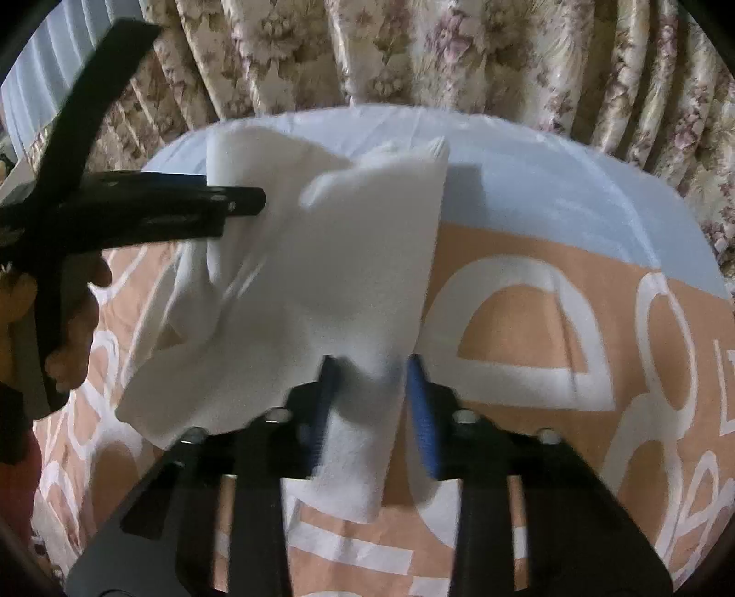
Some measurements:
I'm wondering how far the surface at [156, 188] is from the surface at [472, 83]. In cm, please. 54
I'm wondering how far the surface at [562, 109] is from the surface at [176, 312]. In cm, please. 64
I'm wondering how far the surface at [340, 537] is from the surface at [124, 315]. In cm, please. 28
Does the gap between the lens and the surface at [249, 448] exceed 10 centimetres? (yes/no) No.
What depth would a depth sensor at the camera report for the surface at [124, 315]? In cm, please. 22
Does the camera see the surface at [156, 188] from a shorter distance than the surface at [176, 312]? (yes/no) Yes.
